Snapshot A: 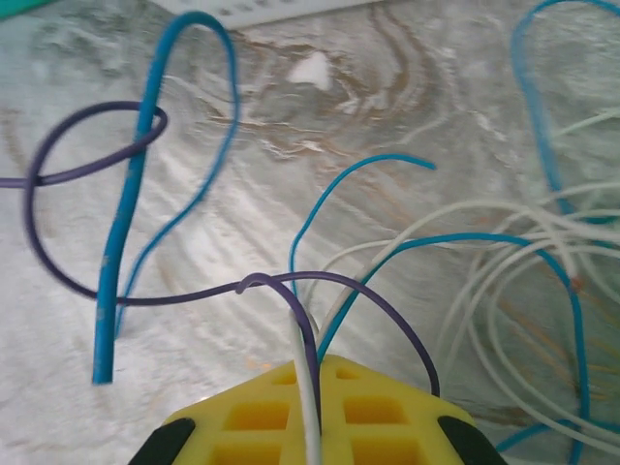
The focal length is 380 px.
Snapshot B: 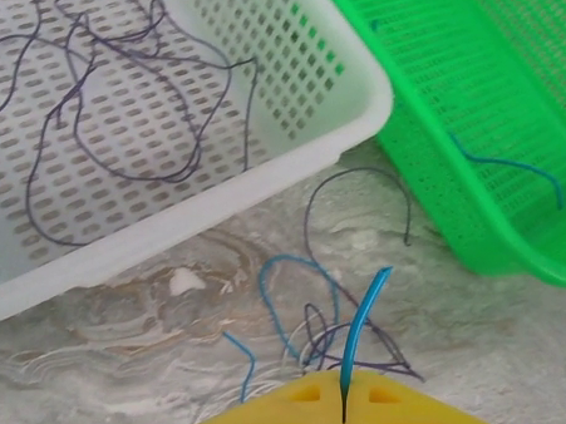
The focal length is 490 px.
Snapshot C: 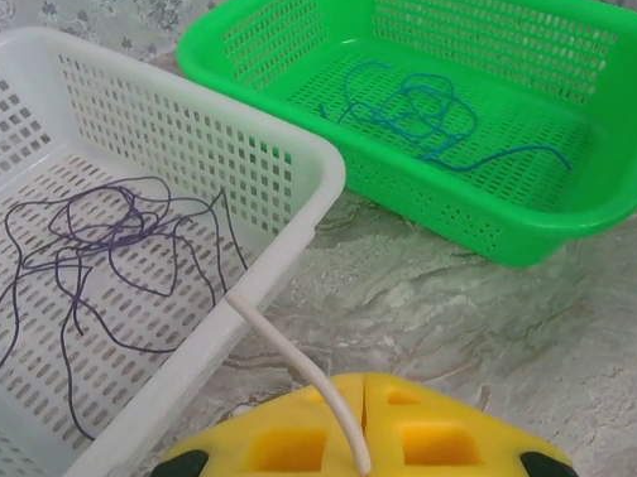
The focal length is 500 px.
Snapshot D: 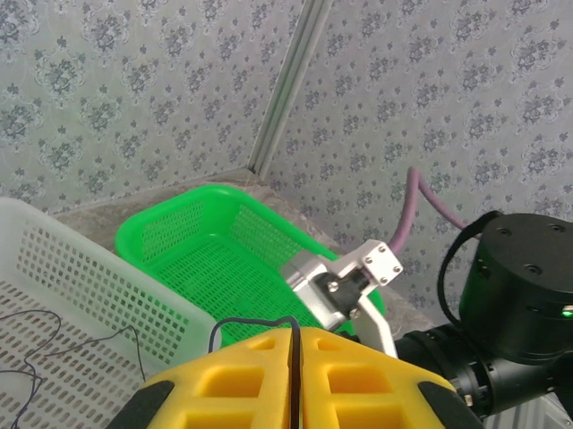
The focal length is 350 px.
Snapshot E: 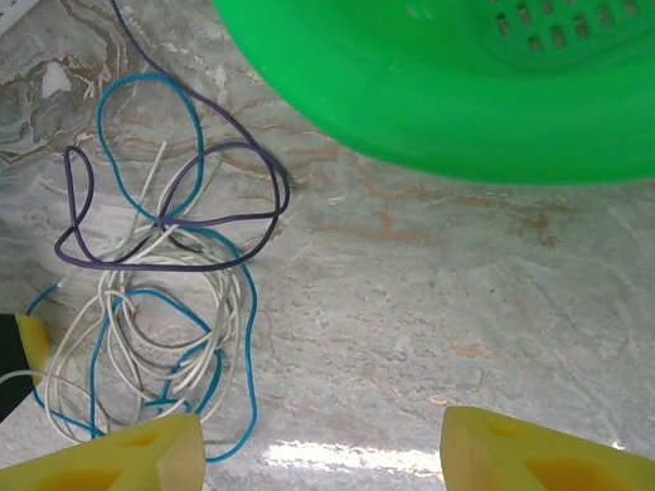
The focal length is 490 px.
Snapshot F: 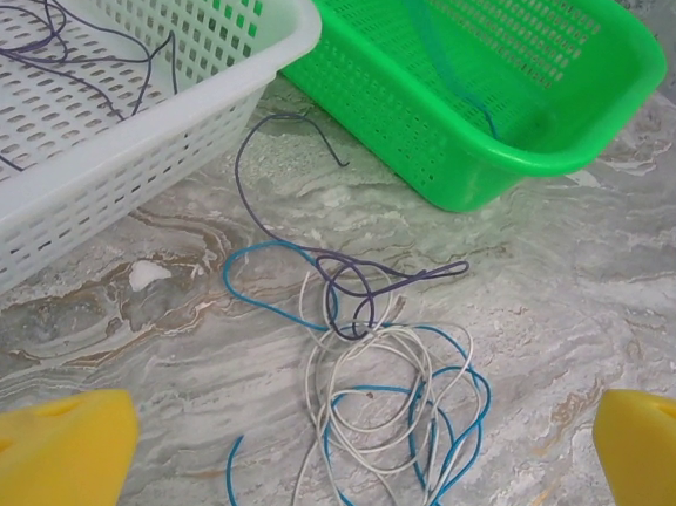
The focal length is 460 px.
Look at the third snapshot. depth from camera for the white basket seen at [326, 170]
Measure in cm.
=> around 29.6 cm
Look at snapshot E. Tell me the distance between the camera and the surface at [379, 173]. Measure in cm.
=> around 18.1 cm
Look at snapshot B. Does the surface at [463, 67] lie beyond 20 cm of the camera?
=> yes
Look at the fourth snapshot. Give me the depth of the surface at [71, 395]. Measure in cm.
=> around 38.8 cm
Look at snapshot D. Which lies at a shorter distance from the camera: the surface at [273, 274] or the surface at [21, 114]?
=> the surface at [21, 114]
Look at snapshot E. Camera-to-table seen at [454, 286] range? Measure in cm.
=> around 17.1 cm
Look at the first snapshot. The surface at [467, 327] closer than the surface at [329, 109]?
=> yes
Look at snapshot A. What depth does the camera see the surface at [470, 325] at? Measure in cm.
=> around 12.1 cm
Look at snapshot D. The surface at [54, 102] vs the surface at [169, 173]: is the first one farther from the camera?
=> no
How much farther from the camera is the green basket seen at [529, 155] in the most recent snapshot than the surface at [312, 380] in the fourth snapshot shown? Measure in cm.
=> 18.3 cm
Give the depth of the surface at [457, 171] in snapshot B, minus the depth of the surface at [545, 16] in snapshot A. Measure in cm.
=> 15.3 cm
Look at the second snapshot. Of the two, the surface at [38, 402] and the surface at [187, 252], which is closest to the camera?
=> the surface at [38, 402]
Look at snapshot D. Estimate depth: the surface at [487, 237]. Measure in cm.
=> around 18.0 cm
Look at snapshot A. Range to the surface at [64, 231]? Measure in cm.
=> around 20.2 cm
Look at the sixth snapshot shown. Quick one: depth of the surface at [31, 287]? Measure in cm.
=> around 24.7 cm
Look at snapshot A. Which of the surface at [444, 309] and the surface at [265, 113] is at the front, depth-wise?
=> the surface at [444, 309]
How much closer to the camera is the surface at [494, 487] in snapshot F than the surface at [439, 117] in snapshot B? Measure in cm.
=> 18.4 cm
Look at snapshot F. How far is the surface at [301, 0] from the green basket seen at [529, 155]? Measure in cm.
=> around 15.3 cm
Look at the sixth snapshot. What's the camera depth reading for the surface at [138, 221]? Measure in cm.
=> around 28.1 cm
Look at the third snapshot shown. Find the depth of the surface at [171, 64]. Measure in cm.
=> around 56.8 cm
